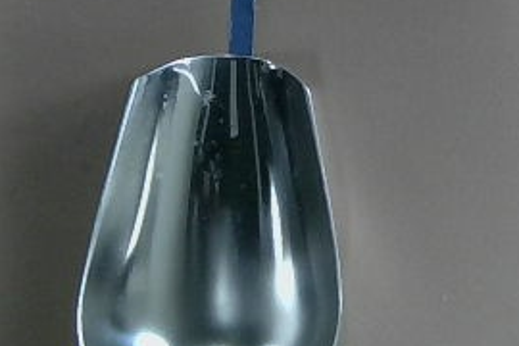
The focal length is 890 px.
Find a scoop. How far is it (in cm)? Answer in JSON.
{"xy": [212, 285], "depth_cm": 34.2}
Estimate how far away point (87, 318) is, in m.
0.333
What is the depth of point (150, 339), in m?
0.336
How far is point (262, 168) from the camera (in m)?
0.353
